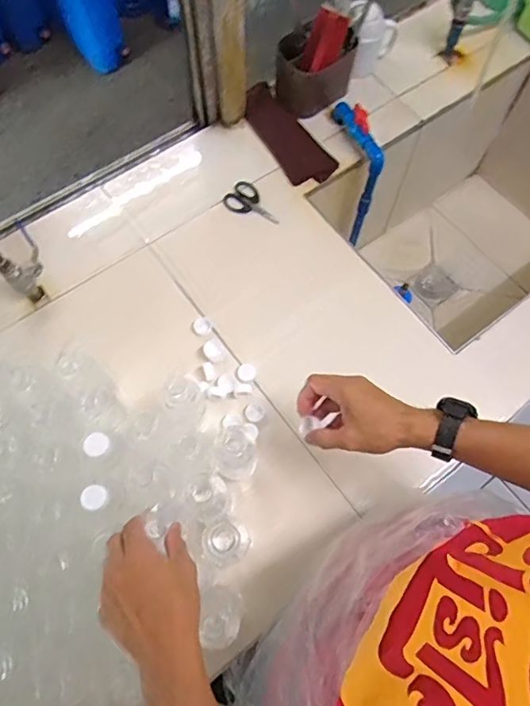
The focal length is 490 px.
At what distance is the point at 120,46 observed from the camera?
232.7cm

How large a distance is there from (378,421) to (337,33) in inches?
27.72

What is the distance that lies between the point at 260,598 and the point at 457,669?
1.446 ft

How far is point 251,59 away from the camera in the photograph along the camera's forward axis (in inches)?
37.42

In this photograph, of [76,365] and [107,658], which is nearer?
[107,658]

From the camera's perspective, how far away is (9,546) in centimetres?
51.9

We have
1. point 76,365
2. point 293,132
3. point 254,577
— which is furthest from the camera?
point 293,132

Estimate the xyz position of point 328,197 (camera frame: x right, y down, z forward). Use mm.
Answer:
(127, -314, 982)

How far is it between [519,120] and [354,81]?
0.52m

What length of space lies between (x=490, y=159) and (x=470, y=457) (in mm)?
1128

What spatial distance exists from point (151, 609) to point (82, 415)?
248 millimetres

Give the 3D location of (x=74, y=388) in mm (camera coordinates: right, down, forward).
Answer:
(-235, 44, 603)

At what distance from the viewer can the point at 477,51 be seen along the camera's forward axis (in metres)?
1.07

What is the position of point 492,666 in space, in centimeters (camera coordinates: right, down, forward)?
(12.9, 17.7, 27.5)

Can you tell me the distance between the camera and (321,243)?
903mm

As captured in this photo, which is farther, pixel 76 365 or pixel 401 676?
pixel 76 365

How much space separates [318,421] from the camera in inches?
23.47

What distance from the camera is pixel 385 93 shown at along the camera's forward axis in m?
1.01

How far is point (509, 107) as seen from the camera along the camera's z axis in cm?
121.9

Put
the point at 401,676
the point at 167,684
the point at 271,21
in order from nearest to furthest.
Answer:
the point at 401,676 < the point at 167,684 < the point at 271,21

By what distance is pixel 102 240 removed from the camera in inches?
33.89

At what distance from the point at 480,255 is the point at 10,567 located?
1.28 metres

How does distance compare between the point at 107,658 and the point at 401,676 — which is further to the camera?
the point at 107,658
